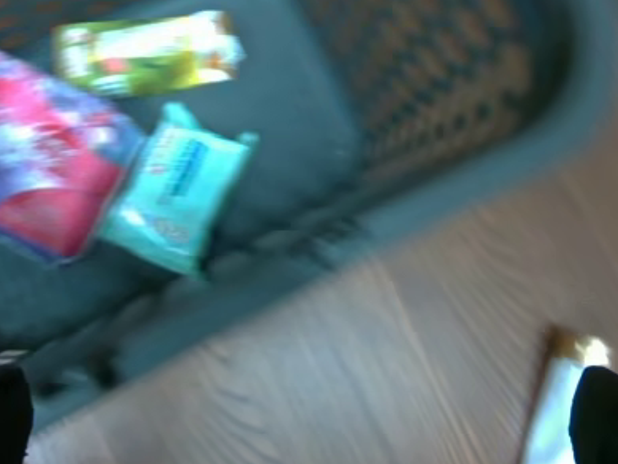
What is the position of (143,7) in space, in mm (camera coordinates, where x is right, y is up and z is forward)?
(-144, 196, 436)

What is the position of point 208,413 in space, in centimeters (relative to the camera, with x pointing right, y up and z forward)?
(-8.7, -15.7, 44.8)

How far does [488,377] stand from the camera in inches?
19.35

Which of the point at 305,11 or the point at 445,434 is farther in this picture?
the point at 445,434

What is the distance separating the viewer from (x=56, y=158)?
0.363m

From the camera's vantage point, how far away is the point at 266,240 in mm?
407

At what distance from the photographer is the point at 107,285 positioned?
416 mm

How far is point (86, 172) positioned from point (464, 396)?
381 mm

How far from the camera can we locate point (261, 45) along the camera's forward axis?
1.508ft

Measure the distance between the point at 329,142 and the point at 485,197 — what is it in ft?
0.884

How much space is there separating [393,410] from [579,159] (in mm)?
314

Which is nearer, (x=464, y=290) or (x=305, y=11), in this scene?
(x=305, y=11)

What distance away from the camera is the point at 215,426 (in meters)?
0.448

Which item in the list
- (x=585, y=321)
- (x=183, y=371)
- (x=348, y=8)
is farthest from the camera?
(x=585, y=321)

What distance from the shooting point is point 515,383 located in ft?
1.624

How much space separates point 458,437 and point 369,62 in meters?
0.341

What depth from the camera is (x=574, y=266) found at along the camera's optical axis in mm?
518

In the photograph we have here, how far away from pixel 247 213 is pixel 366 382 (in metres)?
0.186

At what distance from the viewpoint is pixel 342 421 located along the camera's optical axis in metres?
0.465

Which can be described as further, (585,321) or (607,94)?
(585,321)

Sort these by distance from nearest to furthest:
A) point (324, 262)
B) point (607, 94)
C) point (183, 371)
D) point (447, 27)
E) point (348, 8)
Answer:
point (324, 262)
point (607, 94)
point (447, 27)
point (348, 8)
point (183, 371)

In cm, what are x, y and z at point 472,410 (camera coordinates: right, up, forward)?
(15.0, -16.4, 48.6)

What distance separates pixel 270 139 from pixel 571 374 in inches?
13.44
